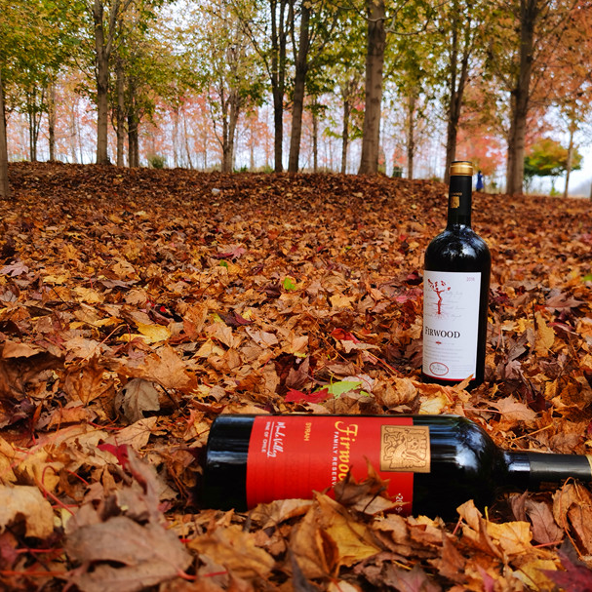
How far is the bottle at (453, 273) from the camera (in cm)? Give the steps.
Edge pixels: (463, 160), (450, 381)
Actual span ≈ 28.8 cm
Span in the image = sqrt((463 - 450)^2 + (381 - 160)^2) = 221 px
Focal length ≈ 650 px
Distance = focal length * actual span / span in the image = 650 * 28.8 / 221 = 84.7 cm
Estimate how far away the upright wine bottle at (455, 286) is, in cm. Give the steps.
Edge pixels: (463, 161), (451, 381)
Actual span ≈ 28.7 cm
Span in the image = sqrt((463 - 451)^2 + (381 - 161)^2) = 220 px
Distance = focal length * actual span / span in the image = 650 * 28.7 / 220 = 84.8 cm
